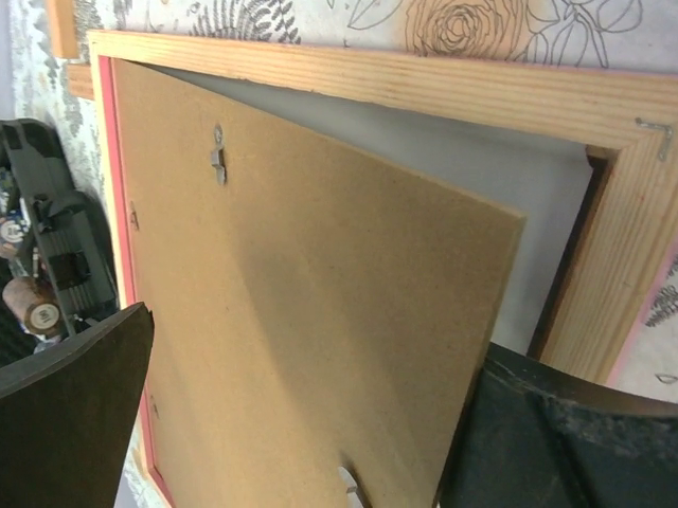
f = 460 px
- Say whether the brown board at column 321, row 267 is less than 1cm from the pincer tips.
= no
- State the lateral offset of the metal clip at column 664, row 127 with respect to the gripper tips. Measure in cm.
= right: 8.5
